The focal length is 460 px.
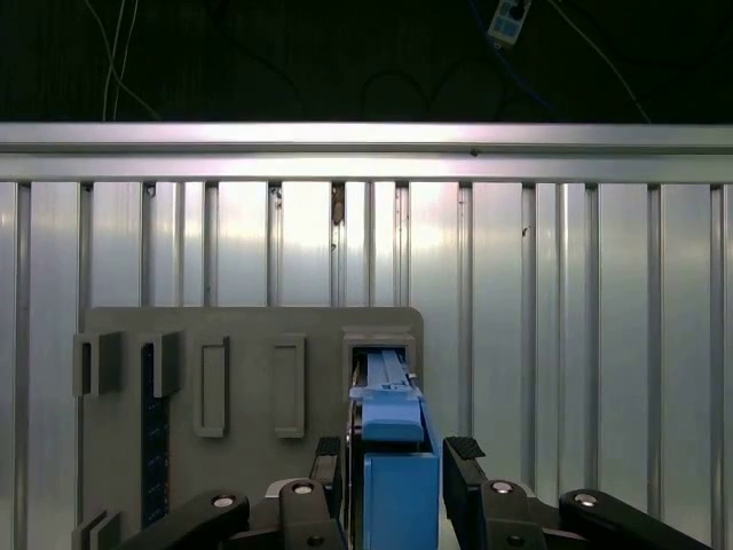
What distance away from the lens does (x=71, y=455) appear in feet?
0.930

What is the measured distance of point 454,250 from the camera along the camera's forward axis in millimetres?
287

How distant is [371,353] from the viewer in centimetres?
24.1

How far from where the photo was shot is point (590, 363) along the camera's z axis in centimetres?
28.6

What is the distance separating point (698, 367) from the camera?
0.937 feet

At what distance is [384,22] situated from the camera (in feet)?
3.681

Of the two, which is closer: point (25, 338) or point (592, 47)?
point (25, 338)

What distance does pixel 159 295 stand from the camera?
286 mm

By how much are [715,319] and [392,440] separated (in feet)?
0.884

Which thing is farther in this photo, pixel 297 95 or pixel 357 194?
pixel 297 95

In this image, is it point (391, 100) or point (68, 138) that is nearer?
point (68, 138)

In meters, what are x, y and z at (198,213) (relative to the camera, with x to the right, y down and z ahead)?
(-0.104, -0.042, 0.287)

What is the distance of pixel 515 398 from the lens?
0.285 meters

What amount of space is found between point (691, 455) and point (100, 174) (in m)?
0.415

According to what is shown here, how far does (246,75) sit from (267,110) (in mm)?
104

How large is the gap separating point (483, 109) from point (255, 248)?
0.998m

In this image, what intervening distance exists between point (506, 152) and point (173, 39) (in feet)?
3.766

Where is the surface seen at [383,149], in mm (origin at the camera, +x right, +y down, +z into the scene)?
(12, -83, 289)

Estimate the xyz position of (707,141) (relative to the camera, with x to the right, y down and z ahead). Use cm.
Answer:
(21.6, -8.7, 28.3)

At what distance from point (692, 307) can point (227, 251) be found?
0.975ft

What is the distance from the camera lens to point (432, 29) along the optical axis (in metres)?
1.120
